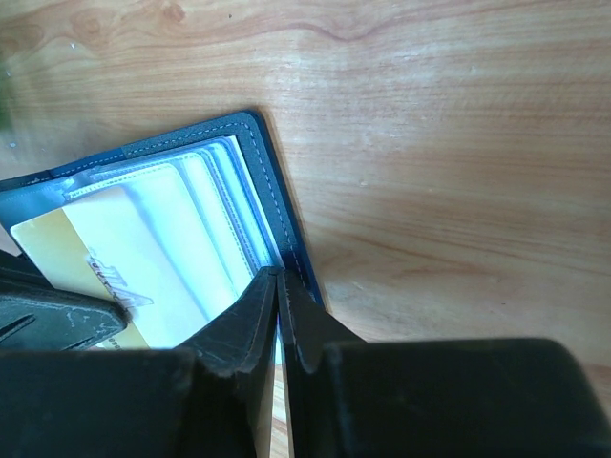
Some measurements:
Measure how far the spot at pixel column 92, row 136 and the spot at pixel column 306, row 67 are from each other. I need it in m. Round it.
0.12
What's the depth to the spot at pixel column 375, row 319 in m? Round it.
0.14
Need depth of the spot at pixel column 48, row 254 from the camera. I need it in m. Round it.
0.16
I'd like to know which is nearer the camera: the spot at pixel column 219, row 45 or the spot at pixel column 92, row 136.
spot at pixel column 219, row 45
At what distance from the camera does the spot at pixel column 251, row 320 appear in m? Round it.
0.09
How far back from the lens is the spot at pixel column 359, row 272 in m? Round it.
0.13
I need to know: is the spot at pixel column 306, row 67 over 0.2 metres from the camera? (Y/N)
N
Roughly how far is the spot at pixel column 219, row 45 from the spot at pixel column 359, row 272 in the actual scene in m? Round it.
0.08
